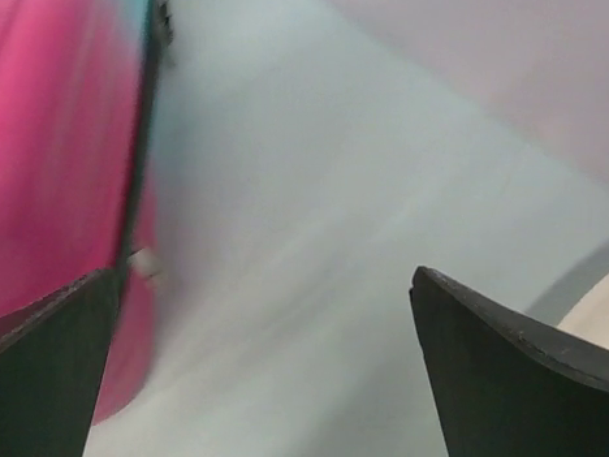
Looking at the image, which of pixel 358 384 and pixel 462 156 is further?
pixel 462 156

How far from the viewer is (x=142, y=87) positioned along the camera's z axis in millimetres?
358

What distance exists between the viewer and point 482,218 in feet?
1.444

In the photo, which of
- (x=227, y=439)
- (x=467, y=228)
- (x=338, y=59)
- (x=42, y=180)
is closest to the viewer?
(x=42, y=180)

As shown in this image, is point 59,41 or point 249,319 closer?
point 59,41

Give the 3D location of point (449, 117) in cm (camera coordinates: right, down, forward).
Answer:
(13.9, -10.7, 49.9)

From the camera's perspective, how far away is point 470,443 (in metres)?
0.110

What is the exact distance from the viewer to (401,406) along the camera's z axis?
1.184 ft

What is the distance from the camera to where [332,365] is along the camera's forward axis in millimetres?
376

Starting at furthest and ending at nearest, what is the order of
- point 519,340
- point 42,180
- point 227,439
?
point 227,439
point 42,180
point 519,340

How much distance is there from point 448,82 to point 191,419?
384 millimetres

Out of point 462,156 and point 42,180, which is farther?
point 462,156

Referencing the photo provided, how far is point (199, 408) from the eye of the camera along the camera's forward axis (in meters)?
0.360

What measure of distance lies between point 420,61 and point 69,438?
488mm

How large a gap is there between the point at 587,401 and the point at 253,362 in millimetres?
325

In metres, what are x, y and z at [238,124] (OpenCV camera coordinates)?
(-0.066, -0.104, 0.503)

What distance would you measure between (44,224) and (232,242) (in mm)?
216

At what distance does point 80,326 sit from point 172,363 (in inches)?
10.86

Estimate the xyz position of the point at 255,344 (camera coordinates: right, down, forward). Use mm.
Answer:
(-37, 87, 385)

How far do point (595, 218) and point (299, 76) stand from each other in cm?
30.6

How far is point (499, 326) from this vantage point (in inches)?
3.96

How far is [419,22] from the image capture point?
0.487 m

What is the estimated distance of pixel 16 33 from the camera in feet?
0.788
